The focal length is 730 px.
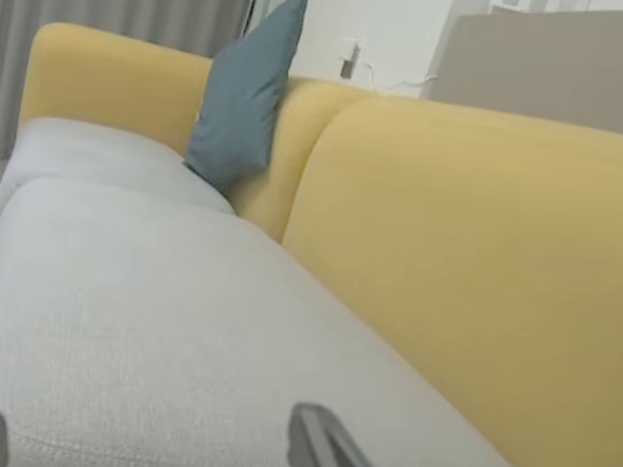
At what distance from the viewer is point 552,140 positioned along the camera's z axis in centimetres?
104.1

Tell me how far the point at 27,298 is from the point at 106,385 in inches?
8.78

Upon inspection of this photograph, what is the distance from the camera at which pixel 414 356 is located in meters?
1.058

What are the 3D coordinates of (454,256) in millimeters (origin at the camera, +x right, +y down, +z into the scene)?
(186, 36, 1055)

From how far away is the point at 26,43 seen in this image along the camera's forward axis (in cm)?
341.3

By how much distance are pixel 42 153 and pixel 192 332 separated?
1.183 metres

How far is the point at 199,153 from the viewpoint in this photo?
202.8 cm

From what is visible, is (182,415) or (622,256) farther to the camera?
(622,256)

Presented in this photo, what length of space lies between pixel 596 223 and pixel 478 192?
225 millimetres

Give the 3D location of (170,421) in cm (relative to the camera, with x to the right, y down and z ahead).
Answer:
(-11.5, 15.6, 58.8)

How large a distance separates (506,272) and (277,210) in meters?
0.869

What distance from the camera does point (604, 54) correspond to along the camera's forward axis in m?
1.425

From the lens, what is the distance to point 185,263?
1.028 m

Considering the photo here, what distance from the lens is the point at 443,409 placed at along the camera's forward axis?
0.836m

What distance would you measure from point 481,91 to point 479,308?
897 mm

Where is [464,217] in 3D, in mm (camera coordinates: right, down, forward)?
(199, -16, 1068)

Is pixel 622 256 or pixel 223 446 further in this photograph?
pixel 622 256

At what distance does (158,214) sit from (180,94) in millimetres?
1473

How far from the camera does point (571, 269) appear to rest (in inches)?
33.58

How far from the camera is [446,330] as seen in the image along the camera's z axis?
1015 mm
